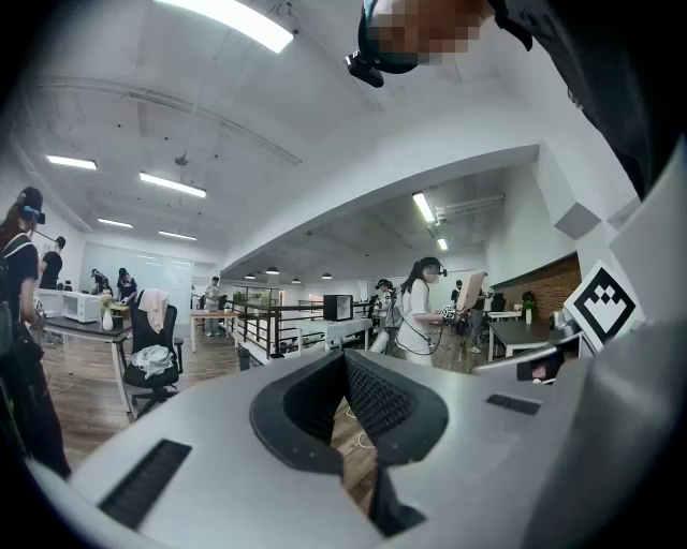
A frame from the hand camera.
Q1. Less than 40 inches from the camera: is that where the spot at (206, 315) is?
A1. No

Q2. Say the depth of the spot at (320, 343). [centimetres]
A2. Roughly 332.7 centimetres from the viewpoint.

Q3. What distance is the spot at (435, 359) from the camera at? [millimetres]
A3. 2572 millimetres.

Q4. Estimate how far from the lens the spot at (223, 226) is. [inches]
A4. 193.6 inches from the camera.

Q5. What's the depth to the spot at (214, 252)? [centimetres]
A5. Somewhere near 487.8 centimetres.

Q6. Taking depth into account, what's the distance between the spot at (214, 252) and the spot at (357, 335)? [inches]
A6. Roughly 217.1 inches in a straight line.

